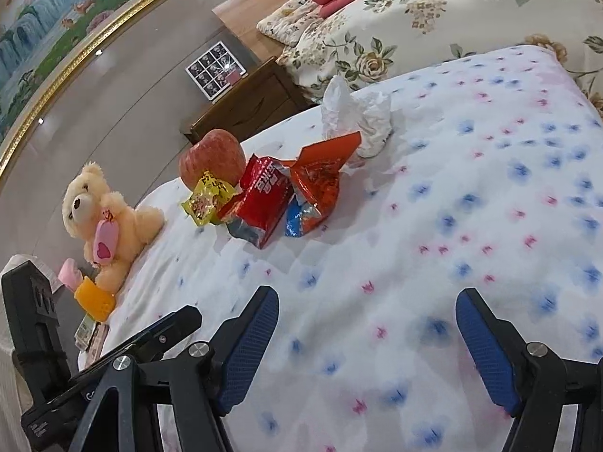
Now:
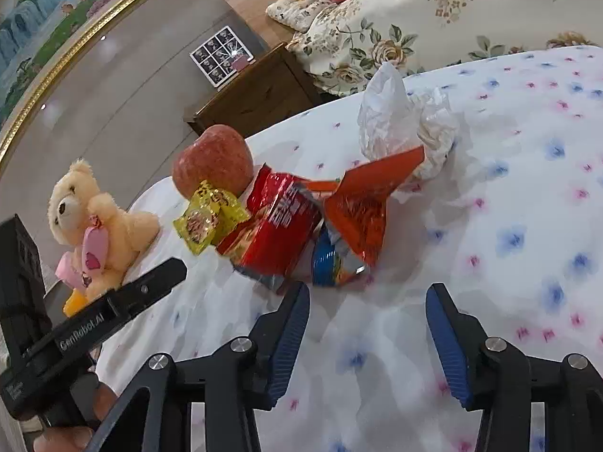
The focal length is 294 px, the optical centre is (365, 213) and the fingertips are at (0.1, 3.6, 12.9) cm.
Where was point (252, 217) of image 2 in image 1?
[243, 192]
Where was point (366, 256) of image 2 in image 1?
[322, 210]
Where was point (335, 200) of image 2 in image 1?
[298, 170]
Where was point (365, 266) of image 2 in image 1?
[322, 217]
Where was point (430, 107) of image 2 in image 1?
[370, 105]
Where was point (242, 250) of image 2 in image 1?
[235, 211]
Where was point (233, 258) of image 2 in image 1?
[228, 221]
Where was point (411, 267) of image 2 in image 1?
[353, 216]
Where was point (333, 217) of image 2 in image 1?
[297, 183]
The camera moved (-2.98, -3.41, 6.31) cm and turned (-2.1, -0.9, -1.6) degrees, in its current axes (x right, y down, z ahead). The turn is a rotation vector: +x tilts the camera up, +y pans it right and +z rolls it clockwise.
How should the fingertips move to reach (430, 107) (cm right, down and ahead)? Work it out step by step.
In image 1: (370, 105)
Lens distortion: small
Without the rotation = (370, 105) rotated by (2.1, 0.9, 1.6) degrees = (378, 93)
Shift in x = 378 - 430 = -52 px
Pixels from centre = 378 - 365 = 13 px
Depth = (focal length * move right - pixels from centre * move ahead) / shift = (294 * (-2.98) - 13 * 6.31) / (-52) = (-876.12 - 82.03) / (-52) = -958.15 / (-52) = 18.4 cm
Right of the camera: about 4.4 cm
Down from the camera: about -7.1 cm
From the fingertips = (right, down, depth) - fingertips = (4.4, -7.1, 18.4) - (0.1, 3.6, 12.9) = (4.3, -10.7, 5.5) cm
Between the fingers? no
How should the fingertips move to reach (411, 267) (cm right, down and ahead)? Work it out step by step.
In image 1: (353, 216)
Lens distortion: small
Without the rotation = (353, 216) rotated by (2.1, 0.9, 1.6) degrees = (358, 205)
Shift in y = 205 - 267 = -62 px
Pixels from centre = 205 - 213 = -8 px
Depth = (focal length * move down - pixels from centre * move ahead) / shift = (294 * (-3.41) - (-8) * 6.31) / (-62) = (-1002.54 - (-50.48)) / (-62) = -952.06 / (-62) = 15.4 cm
Right of the camera = (x - centre x) * depth / focal length = (411 - 365) * 15.4 / 294 = 2.4 cm
Down from the camera = (y - centre y) * depth / focal length = (267 - 213) * 15.4 / 294 = 2.8 cm
From the fingertips = (right, down, depth) - fingertips = (2.4, 2.8, 15.4) - (0.1, 3.6, 12.9) = (2.3, -0.8, 2.5) cm
Between the fingers? no
